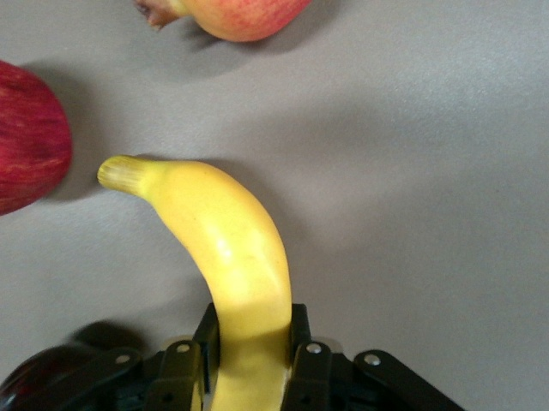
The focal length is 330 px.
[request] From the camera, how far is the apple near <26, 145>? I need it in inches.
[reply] 4.9 inches.
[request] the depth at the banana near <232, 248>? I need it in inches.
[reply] 5.1 inches.
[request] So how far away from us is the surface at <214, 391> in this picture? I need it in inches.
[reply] 5.6 inches.
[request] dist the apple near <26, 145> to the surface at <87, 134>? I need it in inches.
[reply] 1.9 inches.
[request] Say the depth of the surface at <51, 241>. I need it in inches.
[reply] 7.1 inches.
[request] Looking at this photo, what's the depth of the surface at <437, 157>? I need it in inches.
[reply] 6.8 inches.
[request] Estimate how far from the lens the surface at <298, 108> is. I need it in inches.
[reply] 6.6 inches.
